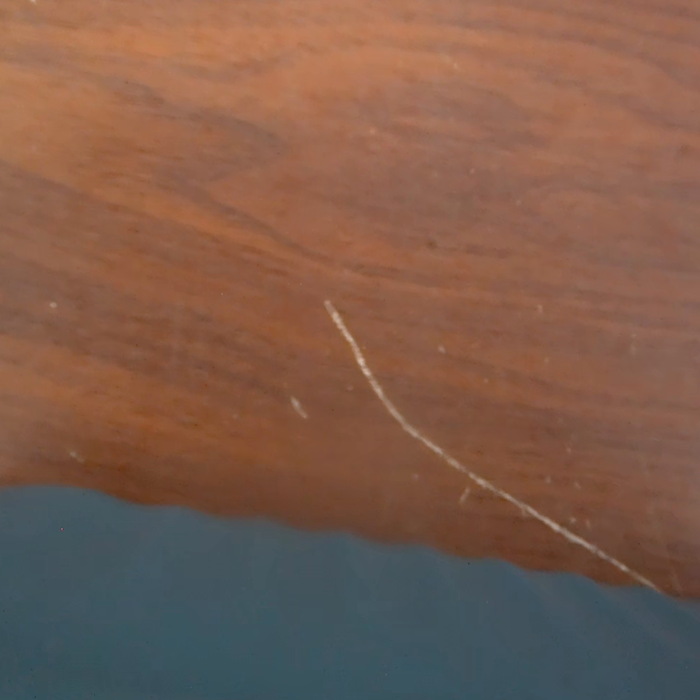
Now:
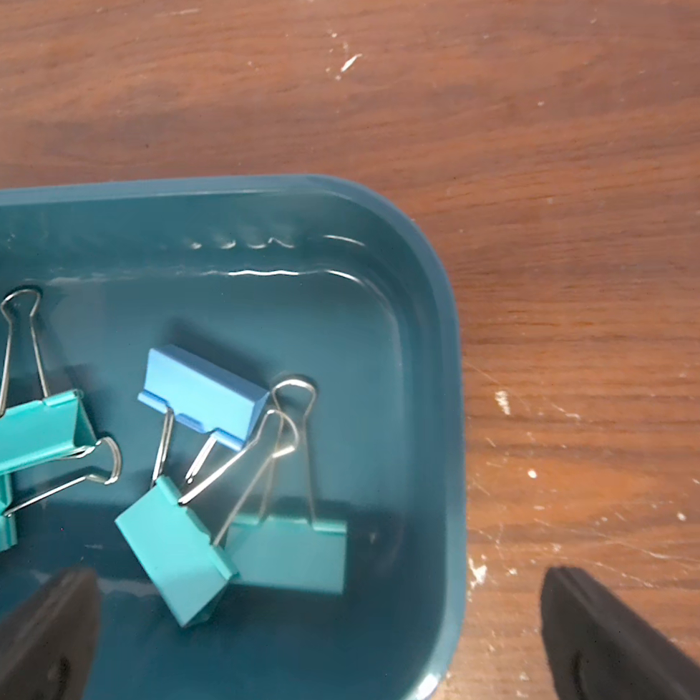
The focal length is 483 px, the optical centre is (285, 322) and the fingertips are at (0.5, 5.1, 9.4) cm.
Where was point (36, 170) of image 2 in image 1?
[131, 224]
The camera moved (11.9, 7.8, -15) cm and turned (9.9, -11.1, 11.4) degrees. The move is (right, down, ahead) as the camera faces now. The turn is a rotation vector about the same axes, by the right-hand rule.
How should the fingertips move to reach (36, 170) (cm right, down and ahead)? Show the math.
Match in image 1: (131, 224)
Lens distortion: small
Corrected for the turn = (131, 224) rotated by (-9.9, 11.1, -11.4) degrees = (223, 332)
Parallax in x = 223 - 36 = 187 px
Pixels from centre = 223 - 285 = -62 px
Depth = (focal length × move right - pixels from centre × move ahead) / parallax = (483 × 11.9 - (-62) × (-15)) / 187 = (5747.7 - 930) / 187 = 4817.7 / 187 = 25.8 cm
Right of the camera ≈ -13.4 cm
Down from the camera ≈ -7.6 cm
Offset = (right, down, depth) - fingertips = (-13.4, -7.6, 25.8) - (0.5, 5.1, 9.4) = (-13.9, -12.7, 16.4) cm
Between the fingers? no
